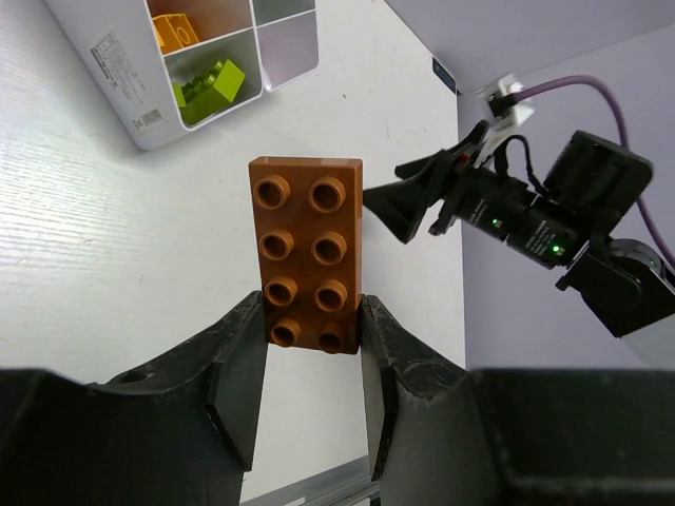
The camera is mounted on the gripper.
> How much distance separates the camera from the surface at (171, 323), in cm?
About 35.1 centimetres from the camera.
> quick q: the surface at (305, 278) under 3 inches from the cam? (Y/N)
N
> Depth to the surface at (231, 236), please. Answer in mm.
I'd estimate 407 millimetres.
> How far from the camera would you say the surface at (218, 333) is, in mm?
Somewhere near 102 millimetres.
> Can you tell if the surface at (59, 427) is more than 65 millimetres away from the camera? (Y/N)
N
